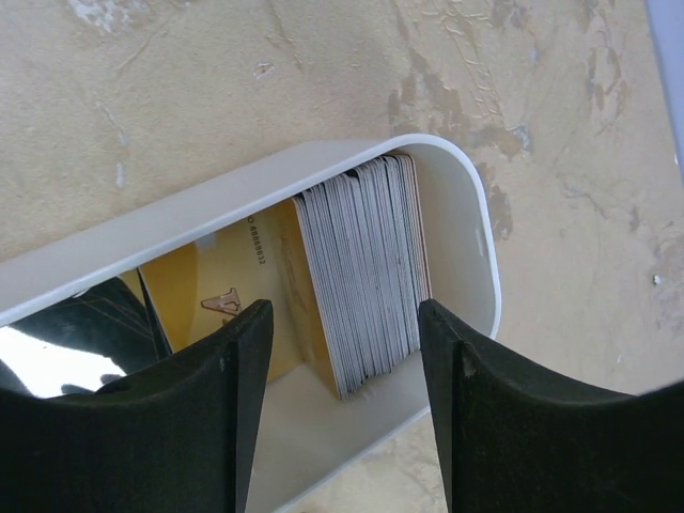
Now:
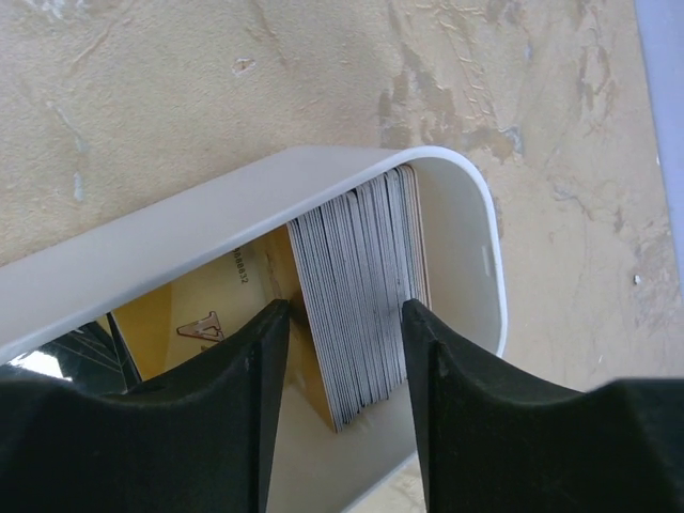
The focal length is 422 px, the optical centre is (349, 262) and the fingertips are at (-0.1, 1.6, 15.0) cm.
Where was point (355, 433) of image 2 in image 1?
[358, 400]
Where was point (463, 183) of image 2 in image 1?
[455, 170]
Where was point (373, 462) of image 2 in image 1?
[373, 425]
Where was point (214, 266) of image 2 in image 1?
[234, 247]
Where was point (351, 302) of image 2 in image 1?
[355, 278]
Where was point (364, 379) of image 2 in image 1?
[368, 352]
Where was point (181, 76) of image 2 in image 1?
[208, 79]
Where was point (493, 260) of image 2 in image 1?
[485, 241]
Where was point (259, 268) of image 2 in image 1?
[274, 251]
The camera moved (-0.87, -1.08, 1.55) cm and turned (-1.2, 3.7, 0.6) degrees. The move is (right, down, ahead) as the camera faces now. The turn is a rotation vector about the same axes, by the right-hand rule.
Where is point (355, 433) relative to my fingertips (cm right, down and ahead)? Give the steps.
In image 1: (358, 400)
Lens distortion: small
Corrected for the turn = (358, 400) rotated by (1.2, -3.7, -0.6) degrees = (332, 390)
Shift in y = 390 - 433 = -43 px
Pixels from centre = 390 - 262 = 128 px
Depth = (focal length * move down - pixels from centre * move ahead) / shift = (422 * (-1.08) - 128 * 1.55) / (-43) = (-455.76 - 198.4) / (-43) = -654.16 / (-43) = 15.2 cm
Right of the camera = (x - centre x) * depth / focal length = (355 - 349) * 15.2 / 422 = 0.2 cm
Down from the camera = (y - centre y) * depth / focal length = (433 - 262) * 15.2 / 422 = 6.2 cm
Offset = (right, down, depth) - fingertips = (0.2, 6.2, 15.2) - (-0.1, 1.6, 15.0) = (0.3, 4.6, 0.2) cm
Would the fingertips close on that exact spot? no
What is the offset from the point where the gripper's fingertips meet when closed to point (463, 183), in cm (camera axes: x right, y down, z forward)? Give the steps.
In image 1: (455, 170)
Lens distortion: small
Corrected for the turn = (455, 170) rotated by (1.2, -3.7, -0.6) degrees = (426, 161)
Shift in x = 426 - 463 = -37 px
Pixels from centre = 426 - 349 = 77 px
Depth = (focal length * move right - pixels from centre * move ahead) / shift = (422 * (-0.87) - 77 * 1.55) / (-37) = (-367.14 - 119.35) / (-37) = -486.49 / (-37) = 13.1 cm
Right of the camera = (x - centre x) * depth / focal length = (463 - 349) * 13.1 / 422 = 3.5 cm
Down from the camera = (y - centre y) * depth / focal length = (183 - 262) * 13.1 / 422 = -2.5 cm
Offset = (right, down, depth) - fingertips = (3.5, -2.5, 13.1) - (-0.1, 1.6, 15.0) = (3.6, -4.1, -1.9) cm
Would the fingertips close on that exact spot? no
